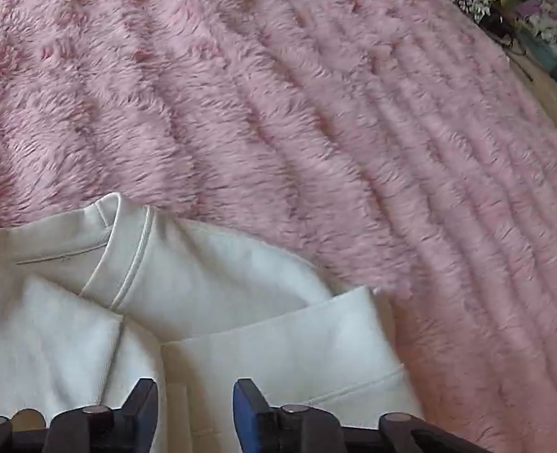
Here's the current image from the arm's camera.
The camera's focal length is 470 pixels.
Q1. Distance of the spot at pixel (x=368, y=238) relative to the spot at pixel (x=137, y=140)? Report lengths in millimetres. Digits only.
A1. 156

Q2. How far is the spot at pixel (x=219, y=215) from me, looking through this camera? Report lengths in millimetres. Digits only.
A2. 263

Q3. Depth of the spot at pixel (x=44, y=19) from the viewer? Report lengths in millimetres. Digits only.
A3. 331

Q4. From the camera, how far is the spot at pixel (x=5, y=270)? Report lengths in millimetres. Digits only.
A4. 181

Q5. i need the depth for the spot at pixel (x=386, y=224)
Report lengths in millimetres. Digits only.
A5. 310

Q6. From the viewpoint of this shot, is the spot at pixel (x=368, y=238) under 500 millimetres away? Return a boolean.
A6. true

